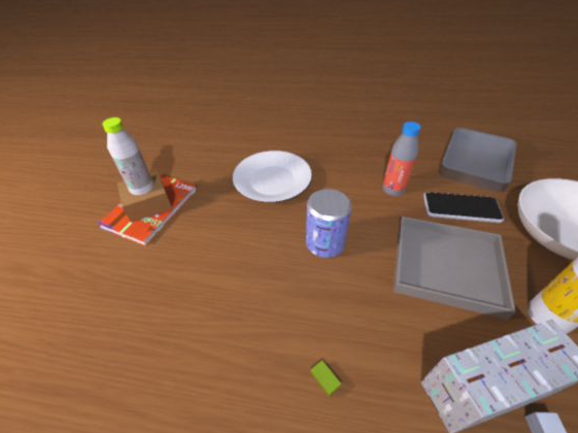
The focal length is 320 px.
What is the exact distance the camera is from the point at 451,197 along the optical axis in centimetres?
69.1

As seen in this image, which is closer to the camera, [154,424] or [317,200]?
[154,424]

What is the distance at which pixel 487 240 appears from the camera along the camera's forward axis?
2.010ft

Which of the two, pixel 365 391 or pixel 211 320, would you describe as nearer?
pixel 365 391

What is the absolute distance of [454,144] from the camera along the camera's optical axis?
32.58 inches

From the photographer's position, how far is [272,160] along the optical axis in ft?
2.58

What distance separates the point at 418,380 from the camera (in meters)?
0.45

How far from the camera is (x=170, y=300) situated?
1.776ft

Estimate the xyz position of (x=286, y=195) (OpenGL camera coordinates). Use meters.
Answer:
(-0.006, 0.046, -0.695)

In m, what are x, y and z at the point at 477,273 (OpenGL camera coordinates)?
(0.324, -0.099, -0.568)

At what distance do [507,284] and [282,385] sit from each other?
389 mm

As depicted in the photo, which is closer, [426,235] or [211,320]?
[211,320]

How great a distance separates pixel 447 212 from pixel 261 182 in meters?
0.40

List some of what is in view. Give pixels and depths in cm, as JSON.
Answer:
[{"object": "block", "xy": [546, 427], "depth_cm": 39.6}, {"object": "phone", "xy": [463, 207], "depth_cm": 67.0}, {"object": "box", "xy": [144, 201], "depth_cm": 63.0}, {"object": "plate", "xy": [272, 175], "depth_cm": 75.7}]

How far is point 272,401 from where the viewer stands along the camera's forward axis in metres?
0.44

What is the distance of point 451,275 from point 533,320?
0.12 meters

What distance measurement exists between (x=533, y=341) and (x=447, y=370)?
111mm

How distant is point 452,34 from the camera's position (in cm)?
136.5
